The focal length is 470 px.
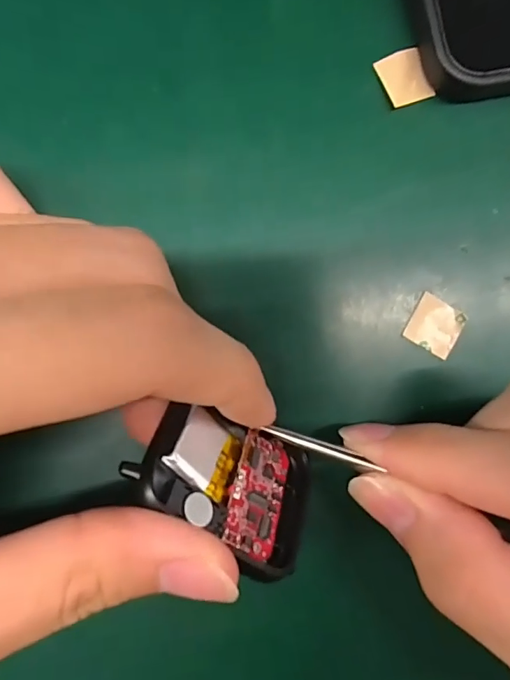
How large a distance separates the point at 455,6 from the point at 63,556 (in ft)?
1.018

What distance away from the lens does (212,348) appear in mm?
89

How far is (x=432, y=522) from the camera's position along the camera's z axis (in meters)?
0.106

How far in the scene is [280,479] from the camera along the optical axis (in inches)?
4.84

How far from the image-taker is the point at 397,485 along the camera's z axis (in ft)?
0.366

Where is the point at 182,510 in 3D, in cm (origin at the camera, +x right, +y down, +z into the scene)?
(-1.5, 3.6, 10.0)

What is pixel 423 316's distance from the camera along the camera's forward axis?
13.9 centimetres

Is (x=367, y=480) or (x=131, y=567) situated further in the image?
(x=367, y=480)

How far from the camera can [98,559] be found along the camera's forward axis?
0.286ft

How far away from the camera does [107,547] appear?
8.8 centimetres

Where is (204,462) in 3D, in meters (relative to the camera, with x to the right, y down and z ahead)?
(-0.012, 0.029, 0.111)

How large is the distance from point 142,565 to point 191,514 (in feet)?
0.049

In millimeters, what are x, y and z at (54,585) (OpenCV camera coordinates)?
(-36, 44, 84)

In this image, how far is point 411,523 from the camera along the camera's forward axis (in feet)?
0.358

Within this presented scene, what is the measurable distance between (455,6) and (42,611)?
319mm

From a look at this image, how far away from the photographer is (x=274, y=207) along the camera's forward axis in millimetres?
281

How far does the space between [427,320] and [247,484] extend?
7.1 cm

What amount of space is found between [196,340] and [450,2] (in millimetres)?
276
